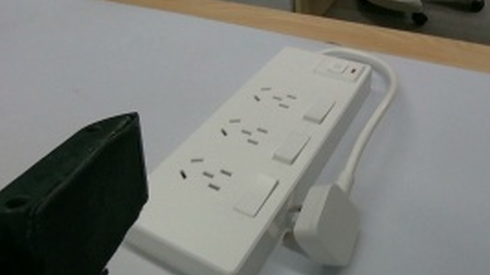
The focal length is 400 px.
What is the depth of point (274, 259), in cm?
22.7
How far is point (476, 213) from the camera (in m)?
0.249
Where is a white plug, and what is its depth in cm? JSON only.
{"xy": [327, 222], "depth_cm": 21.0}
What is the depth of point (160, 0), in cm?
58.2
